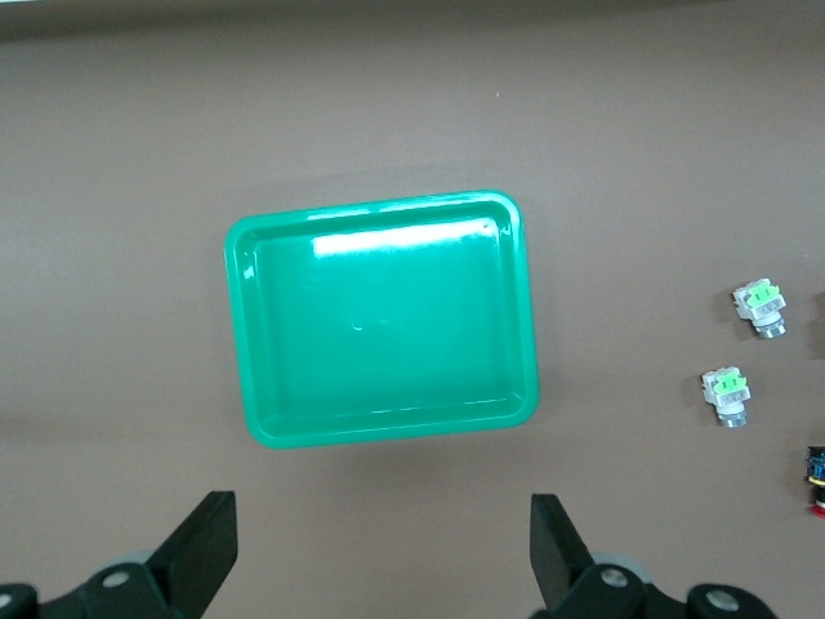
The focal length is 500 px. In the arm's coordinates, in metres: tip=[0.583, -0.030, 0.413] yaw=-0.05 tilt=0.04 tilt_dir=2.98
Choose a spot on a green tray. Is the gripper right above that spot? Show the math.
Green tray: at (382, 316)
Where the gripper would land: (421, 338)
Gap right in the picture ≈ -0.045 m
Gap up in the picture ≈ 0.026 m
Picture right, in the arm's axes = (cos(yaw), sin(yaw)) = (cos(-0.05), sin(-0.05)) = (0.999, -0.050)
Picture up, in the arm's axes = (-sin(yaw), cos(yaw)) = (0.050, 0.999)
Move = gap right × picture right + gap up × picture up = -0.045 × (0.999, -0.050) + 0.026 × (0.050, 0.999) = (-0.044, 0.028) m
New position = tip + move = (0.583, -0.030) + (-0.044, 0.028) = (0.539, -0.002) m
Distance to move = √((-0.044)² + 0.028²) = 0.052 m
Lined up (within 0.02 m)? 0.052 ≥ 0.02, so no
